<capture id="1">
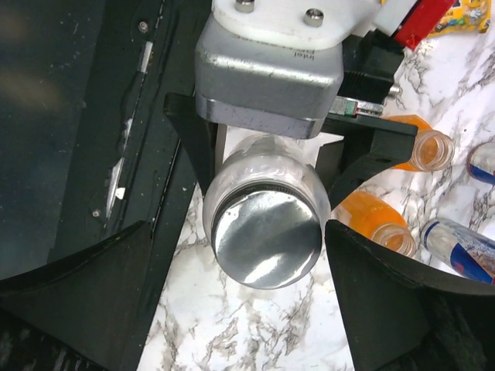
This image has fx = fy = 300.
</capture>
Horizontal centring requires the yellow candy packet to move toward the left.
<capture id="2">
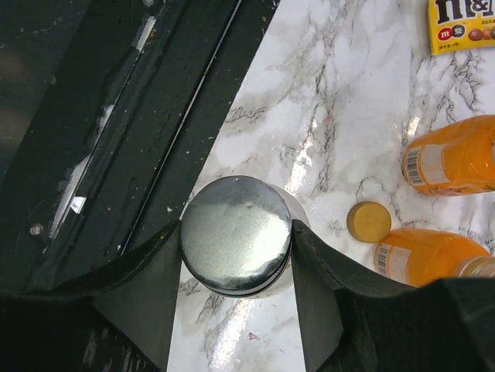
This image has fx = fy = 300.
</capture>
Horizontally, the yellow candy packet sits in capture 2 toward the right.
